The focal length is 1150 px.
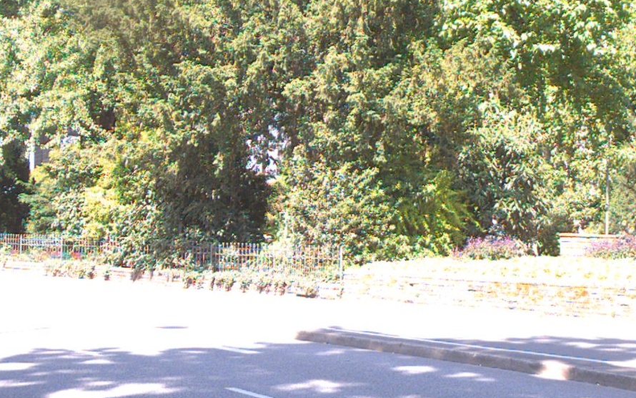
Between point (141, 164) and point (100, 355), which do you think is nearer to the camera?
point (100, 355)

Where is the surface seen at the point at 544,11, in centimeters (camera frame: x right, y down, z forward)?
(556, -438, 2839)

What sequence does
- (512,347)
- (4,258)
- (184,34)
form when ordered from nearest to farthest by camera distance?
1. (512,347)
2. (184,34)
3. (4,258)

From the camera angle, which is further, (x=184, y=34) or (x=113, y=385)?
(x=184, y=34)

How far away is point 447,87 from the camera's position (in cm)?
2325

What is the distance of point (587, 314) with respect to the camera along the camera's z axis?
60.1ft

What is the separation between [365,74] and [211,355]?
33.8ft

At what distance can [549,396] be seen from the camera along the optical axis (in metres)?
10.3

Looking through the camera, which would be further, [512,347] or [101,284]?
[101,284]

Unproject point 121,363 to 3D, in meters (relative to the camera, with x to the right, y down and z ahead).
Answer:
(-2.10, 1.66, 12.26)

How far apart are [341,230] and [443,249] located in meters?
3.42

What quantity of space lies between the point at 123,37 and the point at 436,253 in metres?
7.94

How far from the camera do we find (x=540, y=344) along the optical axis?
13.9m

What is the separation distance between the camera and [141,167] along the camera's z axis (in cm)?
2783

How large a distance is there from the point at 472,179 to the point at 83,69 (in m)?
10.5

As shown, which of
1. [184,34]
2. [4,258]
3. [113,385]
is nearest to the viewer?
[113,385]

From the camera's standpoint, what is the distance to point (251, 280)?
2417 centimetres

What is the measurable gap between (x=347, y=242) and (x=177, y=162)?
14.3ft

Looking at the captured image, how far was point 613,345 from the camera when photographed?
45.5 feet

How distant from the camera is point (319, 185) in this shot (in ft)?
76.9

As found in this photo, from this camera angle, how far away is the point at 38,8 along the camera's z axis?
99.2ft

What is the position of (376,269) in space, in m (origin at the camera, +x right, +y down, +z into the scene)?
(1.10, 1.27, 21.74)

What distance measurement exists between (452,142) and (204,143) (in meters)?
5.97
